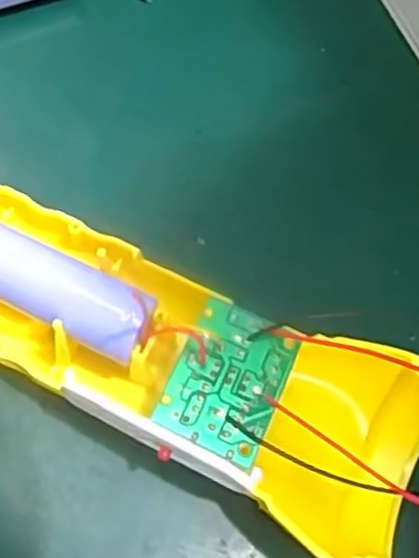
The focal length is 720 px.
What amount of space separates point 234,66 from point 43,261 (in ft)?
0.353

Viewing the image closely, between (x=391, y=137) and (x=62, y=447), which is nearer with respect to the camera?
(x=62, y=447)

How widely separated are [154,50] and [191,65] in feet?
0.047

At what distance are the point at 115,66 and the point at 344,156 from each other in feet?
0.277

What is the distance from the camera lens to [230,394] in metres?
0.176

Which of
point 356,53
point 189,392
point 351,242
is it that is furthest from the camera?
point 356,53

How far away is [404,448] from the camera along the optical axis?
0.623 feet

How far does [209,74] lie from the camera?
24.5 centimetres

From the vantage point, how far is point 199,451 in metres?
0.163

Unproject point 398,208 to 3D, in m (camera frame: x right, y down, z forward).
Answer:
(0.060, -0.023, 0.233)

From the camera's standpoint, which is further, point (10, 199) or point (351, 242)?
point (351, 242)

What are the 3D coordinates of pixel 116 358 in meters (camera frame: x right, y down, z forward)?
(-0.023, 0.019, 0.178)

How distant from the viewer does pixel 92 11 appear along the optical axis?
0.817 feet

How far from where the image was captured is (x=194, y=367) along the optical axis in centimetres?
17.7

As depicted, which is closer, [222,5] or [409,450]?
[409,450]

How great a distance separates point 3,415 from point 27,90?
4.35 inches

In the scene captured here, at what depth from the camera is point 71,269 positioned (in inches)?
7.04

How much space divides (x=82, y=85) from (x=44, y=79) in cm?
1.3

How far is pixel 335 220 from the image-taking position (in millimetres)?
229

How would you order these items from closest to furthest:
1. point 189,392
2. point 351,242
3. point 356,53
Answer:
1. point 189,392
2. point 351,242
3. point 356,53

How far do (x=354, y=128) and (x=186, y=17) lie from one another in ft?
0.237

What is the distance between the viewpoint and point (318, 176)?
234 mm

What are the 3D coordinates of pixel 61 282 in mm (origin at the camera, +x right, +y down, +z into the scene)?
(-37, 1, 178)
